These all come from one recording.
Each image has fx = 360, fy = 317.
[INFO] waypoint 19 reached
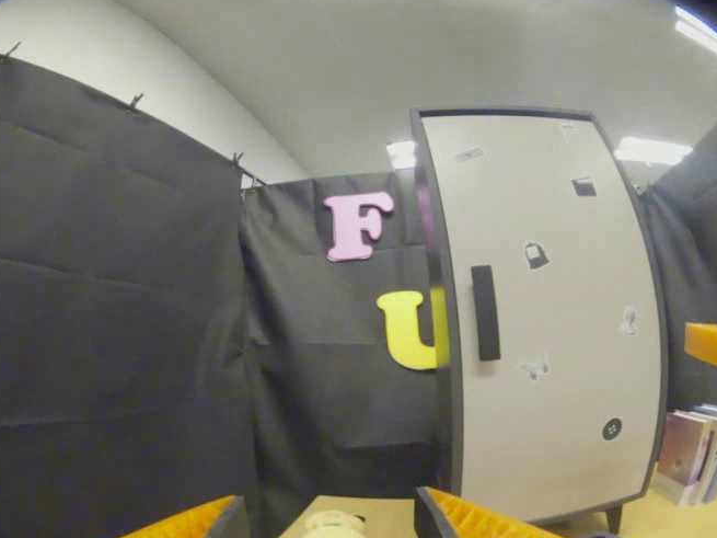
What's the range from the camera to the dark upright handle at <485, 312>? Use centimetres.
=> approx. 47.6 centimetres
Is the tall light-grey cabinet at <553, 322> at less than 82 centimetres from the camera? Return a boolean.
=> true
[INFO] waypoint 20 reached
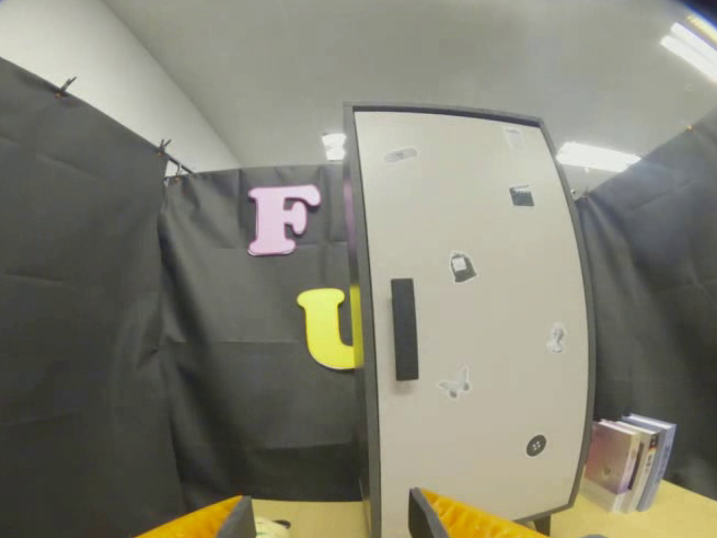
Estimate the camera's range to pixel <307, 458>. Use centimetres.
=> approx. 88.8 centimetres
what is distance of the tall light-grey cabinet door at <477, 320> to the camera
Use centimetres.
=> approx. 48.5 centimetres
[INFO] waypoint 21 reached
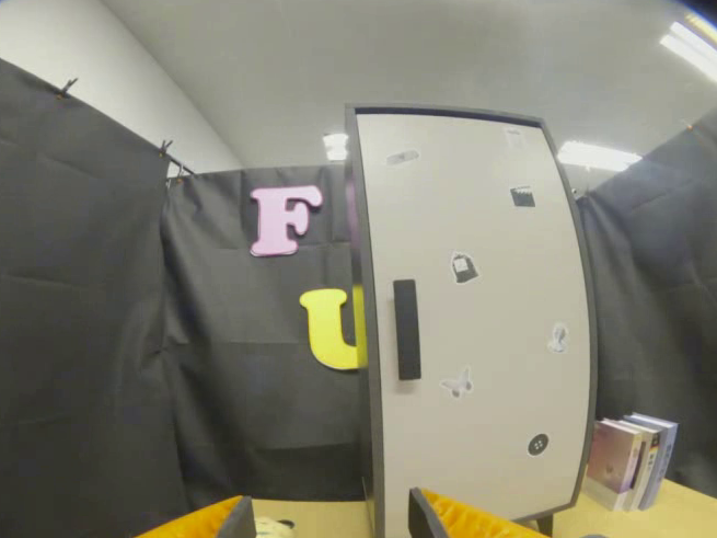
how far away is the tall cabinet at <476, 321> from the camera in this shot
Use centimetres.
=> approx. 48.7 centimetres
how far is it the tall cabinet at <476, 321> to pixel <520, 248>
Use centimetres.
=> approx. 15.8 centimetres
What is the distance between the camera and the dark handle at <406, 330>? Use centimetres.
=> approx. 46.3 centimetres
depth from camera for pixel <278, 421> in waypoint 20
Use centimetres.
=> approx. 92.7 centimetres
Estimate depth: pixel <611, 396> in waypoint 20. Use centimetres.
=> approx. 93.3 centimetres
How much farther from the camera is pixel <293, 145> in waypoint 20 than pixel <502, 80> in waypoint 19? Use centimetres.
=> 97.6 centimetres
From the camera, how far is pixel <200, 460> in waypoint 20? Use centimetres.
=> approx. 86.5 centimetres
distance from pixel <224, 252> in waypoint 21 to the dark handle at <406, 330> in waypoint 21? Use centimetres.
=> approx. 94.8 centimetres
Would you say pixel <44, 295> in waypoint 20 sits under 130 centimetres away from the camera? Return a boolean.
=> true
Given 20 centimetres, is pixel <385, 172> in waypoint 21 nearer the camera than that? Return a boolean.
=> false
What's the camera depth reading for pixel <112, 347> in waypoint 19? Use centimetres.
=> approx. 66.4 centimetres
